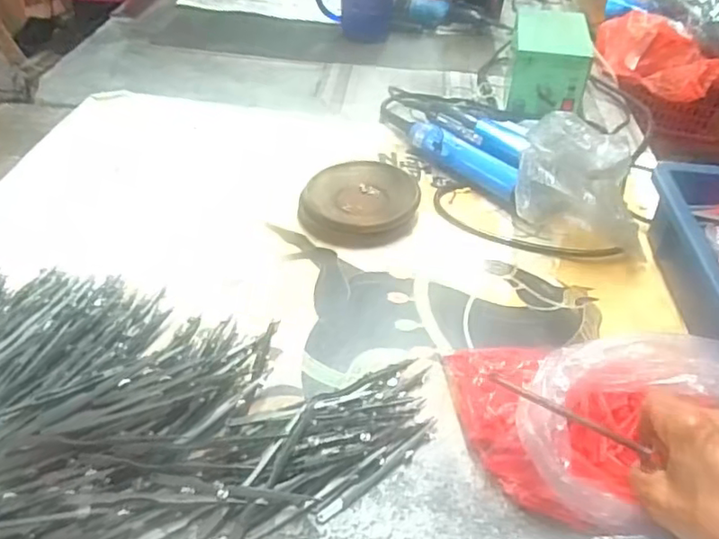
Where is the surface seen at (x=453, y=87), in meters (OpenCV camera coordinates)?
(0.135, -0.259, 0.855)

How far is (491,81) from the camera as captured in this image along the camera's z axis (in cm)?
86.5

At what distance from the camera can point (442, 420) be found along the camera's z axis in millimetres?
439

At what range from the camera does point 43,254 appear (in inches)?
21.57

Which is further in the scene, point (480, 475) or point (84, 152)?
point (84, 152)

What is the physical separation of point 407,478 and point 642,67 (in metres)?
0.762

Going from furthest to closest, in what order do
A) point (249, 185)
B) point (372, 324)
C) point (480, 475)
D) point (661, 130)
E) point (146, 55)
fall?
point (661, 130), point (146, 55), point (249, 185), point (372, 324), point (480, 475)

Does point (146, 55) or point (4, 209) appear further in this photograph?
point (146, 55)

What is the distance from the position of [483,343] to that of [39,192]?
0.468 metres

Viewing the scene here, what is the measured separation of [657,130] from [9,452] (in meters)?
0.997

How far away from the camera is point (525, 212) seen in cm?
54.3

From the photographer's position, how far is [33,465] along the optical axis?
38.3 cm

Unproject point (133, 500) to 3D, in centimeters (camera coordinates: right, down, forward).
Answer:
(-13.7, 14.1, 37.2)

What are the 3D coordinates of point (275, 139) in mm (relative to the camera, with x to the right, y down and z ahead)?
(-102, -159, 732)

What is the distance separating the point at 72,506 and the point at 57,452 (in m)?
0.039

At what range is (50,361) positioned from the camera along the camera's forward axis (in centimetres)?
44.0

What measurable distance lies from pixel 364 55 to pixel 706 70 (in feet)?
1.621

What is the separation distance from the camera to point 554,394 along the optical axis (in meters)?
0.371

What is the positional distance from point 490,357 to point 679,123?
0.712 metres

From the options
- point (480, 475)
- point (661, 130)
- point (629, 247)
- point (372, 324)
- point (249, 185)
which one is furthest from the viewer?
point (661, 130)

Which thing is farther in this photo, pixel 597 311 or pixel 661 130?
pixel 661 130

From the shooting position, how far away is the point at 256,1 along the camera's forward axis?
3.478 ft

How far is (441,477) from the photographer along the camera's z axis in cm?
40.8
